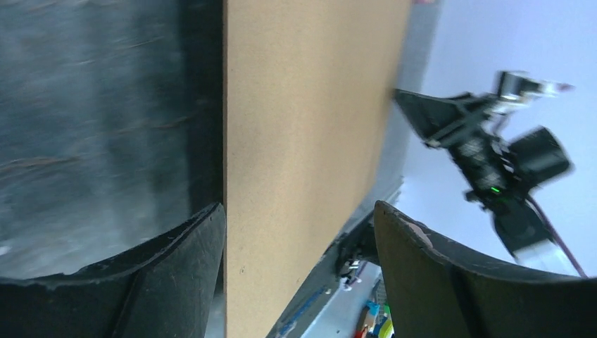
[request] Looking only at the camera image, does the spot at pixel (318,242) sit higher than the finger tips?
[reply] No.
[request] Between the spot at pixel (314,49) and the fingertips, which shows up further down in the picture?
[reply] The fingertips are further down in the picture.
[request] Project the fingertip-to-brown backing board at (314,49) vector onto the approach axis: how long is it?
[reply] Still 136 mm.
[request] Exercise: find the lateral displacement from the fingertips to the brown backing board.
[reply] About 11 mm right.
